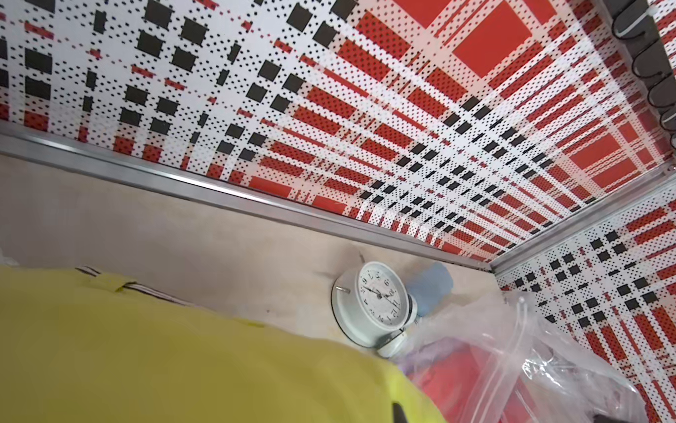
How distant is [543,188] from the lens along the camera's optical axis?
67.3 cm

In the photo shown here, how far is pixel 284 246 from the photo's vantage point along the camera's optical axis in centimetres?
49.2

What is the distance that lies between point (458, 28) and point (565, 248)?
65.9cm

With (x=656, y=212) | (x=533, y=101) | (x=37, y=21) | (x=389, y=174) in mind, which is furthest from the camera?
(x=656, y=212)

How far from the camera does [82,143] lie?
0.416m

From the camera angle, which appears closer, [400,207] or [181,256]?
[181,256]

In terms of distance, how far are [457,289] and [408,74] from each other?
46.9cm

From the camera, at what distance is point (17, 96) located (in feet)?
1.247

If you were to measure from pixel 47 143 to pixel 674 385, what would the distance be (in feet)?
3.464

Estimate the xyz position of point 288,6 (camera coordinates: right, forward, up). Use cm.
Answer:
(-4.6, 34.2, 18.6)

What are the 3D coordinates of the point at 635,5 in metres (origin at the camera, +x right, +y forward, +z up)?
(0.305, 0.329, 0.197)

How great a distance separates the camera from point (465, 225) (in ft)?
2.467

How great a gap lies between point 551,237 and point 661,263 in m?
0.217

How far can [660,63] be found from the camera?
392 mm

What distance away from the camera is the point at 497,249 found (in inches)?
33.59

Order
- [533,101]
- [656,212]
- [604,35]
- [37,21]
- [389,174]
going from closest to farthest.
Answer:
[37,21] → [604,35] → [533,101] → [389,174] → [656,212]

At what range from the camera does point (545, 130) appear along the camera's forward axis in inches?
21.09

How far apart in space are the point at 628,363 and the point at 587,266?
20.7cm

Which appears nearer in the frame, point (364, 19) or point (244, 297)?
point (364, 19)

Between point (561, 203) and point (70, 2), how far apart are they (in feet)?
2.816

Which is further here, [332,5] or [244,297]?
[244,297]

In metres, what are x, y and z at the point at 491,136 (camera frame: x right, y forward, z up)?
(0.253, 0.535, 0.114)

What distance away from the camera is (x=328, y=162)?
538mm
